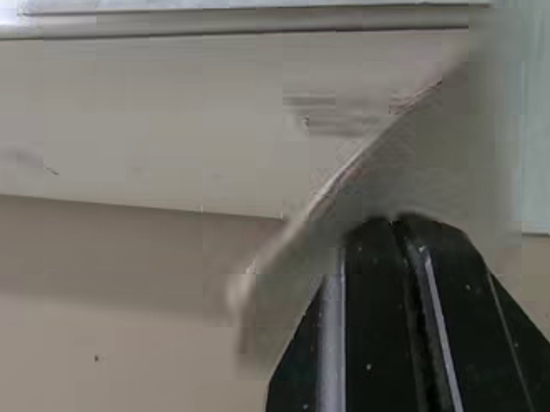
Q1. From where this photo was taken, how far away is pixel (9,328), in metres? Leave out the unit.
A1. 0.201

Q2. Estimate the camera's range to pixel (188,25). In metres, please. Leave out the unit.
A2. 0.105

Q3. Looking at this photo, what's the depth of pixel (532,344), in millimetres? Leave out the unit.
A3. 64

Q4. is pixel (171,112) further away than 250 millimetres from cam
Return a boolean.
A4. False

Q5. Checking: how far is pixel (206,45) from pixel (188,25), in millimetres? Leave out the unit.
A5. 4

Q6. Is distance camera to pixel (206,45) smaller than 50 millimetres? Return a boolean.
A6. False

